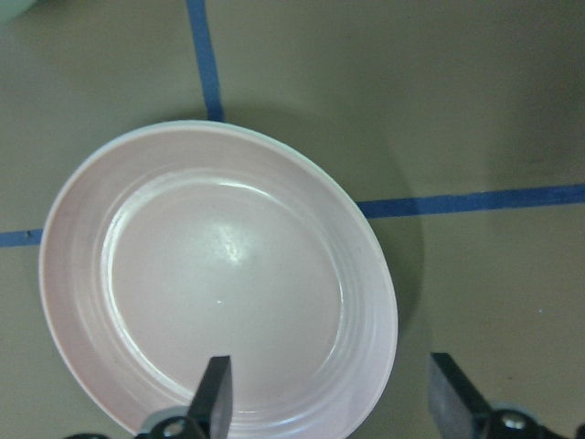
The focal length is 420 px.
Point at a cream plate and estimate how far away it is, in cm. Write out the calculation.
Location: (197, 242)
Edges: (40, 280), (390, 280)
Size in pixels = 390 − 40 = 350 px
Physical size ≈ 19.7 cm
Distance from the camera = focal length × physical size / size in pixels = 420 × 19.7 / 350 = 23.6 cm
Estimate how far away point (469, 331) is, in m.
0.245
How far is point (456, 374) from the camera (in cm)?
14.7
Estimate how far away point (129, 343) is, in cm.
27.0
